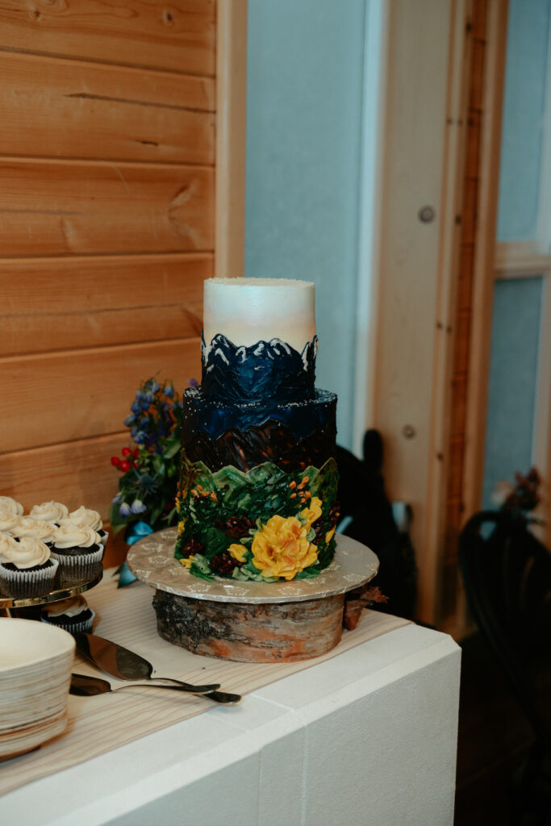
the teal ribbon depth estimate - 1.93 m.
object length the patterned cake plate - 0.29 m.
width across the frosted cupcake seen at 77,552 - 0.08 m.
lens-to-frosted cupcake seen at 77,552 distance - 1.68 m.
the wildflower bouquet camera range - 1.92 m.
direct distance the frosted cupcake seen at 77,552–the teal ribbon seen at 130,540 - 0.25 m.
